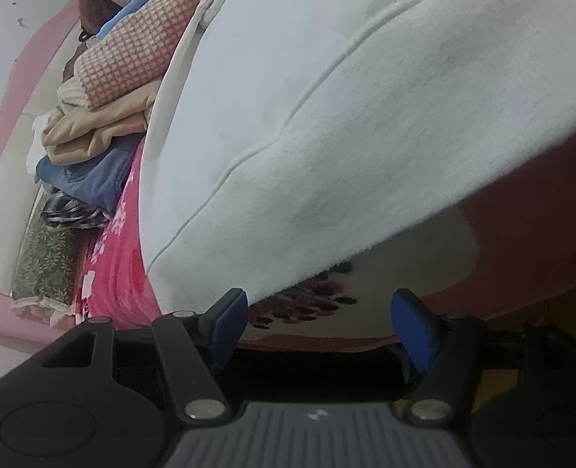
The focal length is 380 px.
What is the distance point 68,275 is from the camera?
841 mm

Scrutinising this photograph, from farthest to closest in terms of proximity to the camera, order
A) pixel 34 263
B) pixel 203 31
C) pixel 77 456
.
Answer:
1. pixel 34 263
2. pixel 203 31
3. pixel 77 456

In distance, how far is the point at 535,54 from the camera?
8.4 cm

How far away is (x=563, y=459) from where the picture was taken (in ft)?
0.13

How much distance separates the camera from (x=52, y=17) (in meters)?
1.34

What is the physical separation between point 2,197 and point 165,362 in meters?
1.34

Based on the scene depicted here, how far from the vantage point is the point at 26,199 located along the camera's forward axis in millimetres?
1080

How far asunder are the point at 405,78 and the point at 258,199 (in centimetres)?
9.3

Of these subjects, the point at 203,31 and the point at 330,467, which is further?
the point at 203,31

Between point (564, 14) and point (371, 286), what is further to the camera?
point (371, 286)

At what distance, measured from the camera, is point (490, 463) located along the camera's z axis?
43mm

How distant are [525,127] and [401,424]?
0.09 meters

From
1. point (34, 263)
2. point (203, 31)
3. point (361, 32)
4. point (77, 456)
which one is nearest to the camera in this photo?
point (77, 456)

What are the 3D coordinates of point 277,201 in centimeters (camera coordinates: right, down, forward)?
(-0.5, -1.5, 17.5)

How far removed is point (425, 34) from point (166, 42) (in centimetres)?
59.7

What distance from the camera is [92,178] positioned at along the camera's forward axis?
0.61 meters

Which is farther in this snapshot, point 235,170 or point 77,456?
point 235,170

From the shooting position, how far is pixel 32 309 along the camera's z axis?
0.94 metres

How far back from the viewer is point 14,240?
1013 mm

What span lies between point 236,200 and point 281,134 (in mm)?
49

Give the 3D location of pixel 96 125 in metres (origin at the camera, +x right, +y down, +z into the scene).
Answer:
(-0.330, -0.178, 0.579)

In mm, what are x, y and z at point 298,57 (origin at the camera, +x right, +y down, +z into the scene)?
(4, -77, 156)
